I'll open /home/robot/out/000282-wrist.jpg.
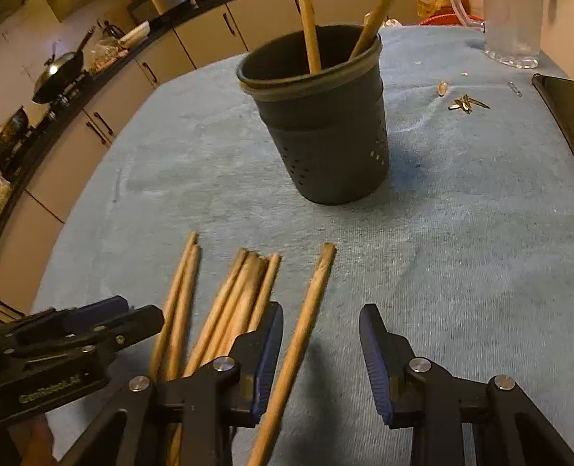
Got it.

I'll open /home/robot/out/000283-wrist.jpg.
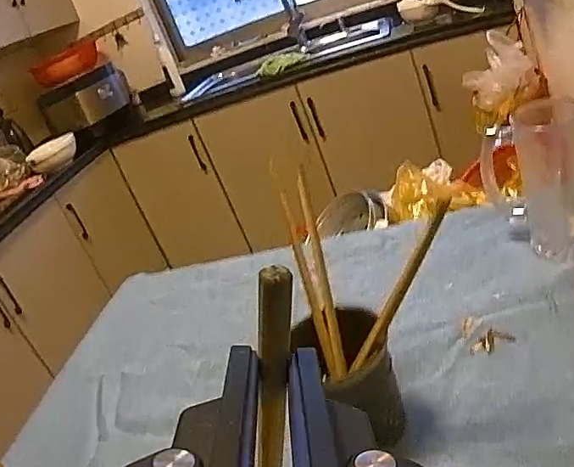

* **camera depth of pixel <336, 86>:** 60.0 inches.
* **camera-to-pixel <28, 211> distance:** 54.0 inches.
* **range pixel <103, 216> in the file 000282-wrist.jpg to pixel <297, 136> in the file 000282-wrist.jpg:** 11.2 inches.
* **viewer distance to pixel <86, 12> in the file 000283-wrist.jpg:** 82.2 inches.
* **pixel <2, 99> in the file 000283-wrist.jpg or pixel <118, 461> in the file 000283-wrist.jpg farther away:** Pixel <2, 99> in the file 000283-wrist.jpg.
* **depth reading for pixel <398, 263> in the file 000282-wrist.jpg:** 6.2 inches.
